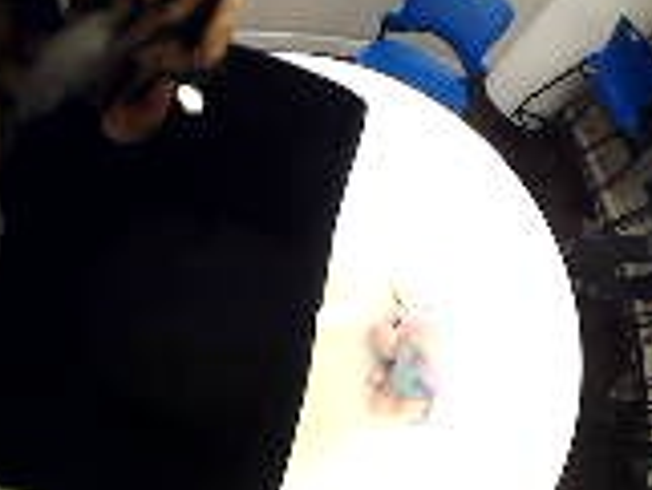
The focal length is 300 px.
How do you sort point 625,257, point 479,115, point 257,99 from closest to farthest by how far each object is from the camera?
point 257,99
point 625,257
point 479,115

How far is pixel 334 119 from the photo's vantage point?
20.3 cm

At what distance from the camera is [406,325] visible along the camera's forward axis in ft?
1.165

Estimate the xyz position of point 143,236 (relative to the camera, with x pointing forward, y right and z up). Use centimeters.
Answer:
(33.8, -22.1, 1.1)

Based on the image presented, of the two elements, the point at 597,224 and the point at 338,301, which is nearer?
the point at 338,301

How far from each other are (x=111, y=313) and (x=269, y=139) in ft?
0.838

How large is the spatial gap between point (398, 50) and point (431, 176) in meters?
0.961

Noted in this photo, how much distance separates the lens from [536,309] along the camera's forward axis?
0.475 m

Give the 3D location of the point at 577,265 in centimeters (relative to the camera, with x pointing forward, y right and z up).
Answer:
(138.5, 144.5, -10.3)

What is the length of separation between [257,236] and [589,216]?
2.520m

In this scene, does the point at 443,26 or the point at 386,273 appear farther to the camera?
the point at 443,26

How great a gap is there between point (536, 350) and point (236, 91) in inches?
23.20

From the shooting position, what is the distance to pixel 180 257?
0.338 m

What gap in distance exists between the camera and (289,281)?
14.14 inches

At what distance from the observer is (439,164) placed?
1.806 ft

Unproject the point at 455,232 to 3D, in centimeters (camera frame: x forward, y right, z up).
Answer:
(49.9, 22.6, 2.3)

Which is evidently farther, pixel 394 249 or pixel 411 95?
pixel 411 95

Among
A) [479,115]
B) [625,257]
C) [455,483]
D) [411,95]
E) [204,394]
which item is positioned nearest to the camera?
[204,394]

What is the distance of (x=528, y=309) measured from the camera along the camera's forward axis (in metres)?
0.472

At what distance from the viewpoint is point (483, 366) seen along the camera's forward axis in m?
0.420

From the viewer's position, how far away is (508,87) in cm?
164.6

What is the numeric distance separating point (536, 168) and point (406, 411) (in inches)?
85.50

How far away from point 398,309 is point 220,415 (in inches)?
10.87
